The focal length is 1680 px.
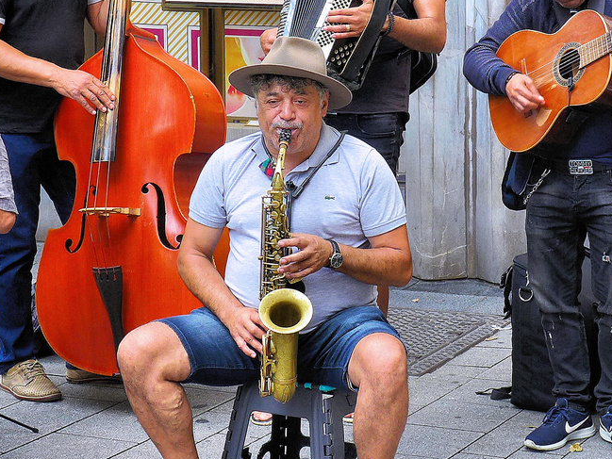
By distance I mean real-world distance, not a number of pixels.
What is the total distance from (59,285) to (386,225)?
5.07 feet

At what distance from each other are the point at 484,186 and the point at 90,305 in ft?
8.66

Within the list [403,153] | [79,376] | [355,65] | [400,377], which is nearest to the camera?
[400,377]

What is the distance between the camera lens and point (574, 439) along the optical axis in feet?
18.2

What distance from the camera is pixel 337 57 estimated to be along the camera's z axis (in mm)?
5258

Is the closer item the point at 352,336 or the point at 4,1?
the point at 352,336

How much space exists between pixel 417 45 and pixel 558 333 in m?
1.08

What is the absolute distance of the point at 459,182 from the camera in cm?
789

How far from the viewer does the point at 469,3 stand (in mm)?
7757

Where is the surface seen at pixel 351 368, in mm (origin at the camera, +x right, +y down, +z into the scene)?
(123, 379, 4555)

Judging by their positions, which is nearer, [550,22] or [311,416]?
[311,416]

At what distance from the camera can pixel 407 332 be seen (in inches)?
279

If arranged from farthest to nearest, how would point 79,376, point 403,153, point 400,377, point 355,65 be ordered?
point 403,153, point 79,376, point 355,65, point 400,377

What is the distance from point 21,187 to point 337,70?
1.56 metres

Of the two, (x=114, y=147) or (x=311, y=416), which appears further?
(x=114, y=147)

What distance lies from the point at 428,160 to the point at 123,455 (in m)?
2.89

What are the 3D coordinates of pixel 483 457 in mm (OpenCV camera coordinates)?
(576, 741, 5430)

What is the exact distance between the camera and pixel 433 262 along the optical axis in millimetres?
7954

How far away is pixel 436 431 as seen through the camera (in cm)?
573

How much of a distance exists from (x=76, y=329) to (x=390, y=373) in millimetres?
1690

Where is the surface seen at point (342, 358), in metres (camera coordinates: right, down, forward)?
(0.10, 0.35, 4.59)

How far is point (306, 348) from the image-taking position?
15.4 feet

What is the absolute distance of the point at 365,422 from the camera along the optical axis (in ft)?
14.8
